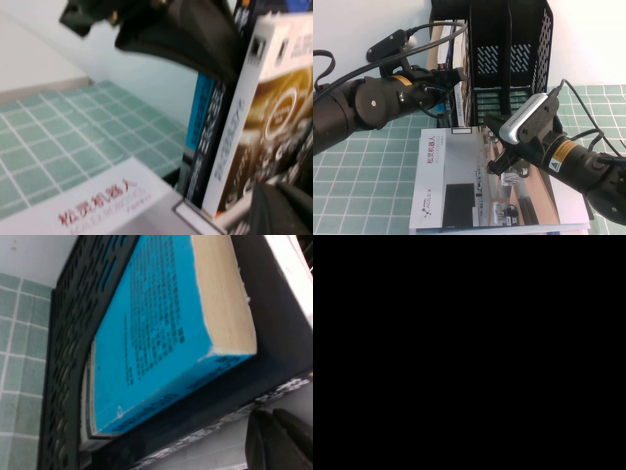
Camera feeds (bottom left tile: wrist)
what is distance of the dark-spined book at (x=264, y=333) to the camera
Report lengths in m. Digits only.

0.112

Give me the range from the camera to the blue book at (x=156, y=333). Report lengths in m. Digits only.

0.137

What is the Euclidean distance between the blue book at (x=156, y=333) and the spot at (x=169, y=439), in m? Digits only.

0.056

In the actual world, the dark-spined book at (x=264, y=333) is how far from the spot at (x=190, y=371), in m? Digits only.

0.031

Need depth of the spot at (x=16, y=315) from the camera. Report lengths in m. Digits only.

0.358

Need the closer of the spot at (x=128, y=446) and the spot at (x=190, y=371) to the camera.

spot at (x=190, y=371)

